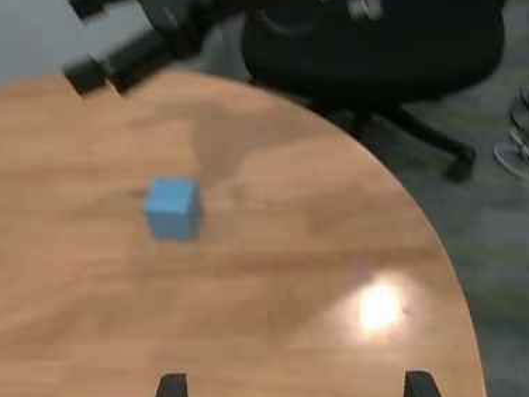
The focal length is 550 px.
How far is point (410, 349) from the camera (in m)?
0.312
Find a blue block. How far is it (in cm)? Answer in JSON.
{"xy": [175, 211], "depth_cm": 35.9}
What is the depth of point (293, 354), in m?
0.318
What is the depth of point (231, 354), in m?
0.322
